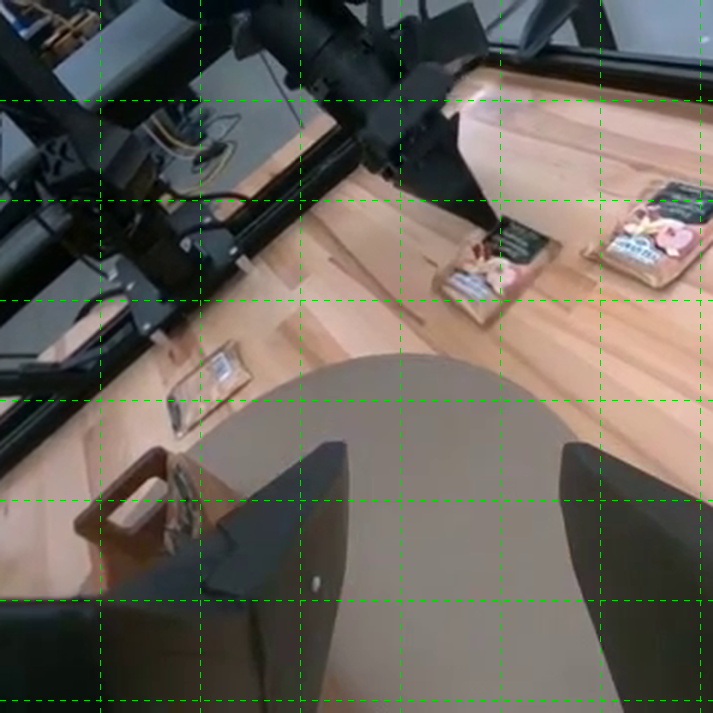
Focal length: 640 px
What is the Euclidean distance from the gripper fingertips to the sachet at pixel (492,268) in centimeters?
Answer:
34.4
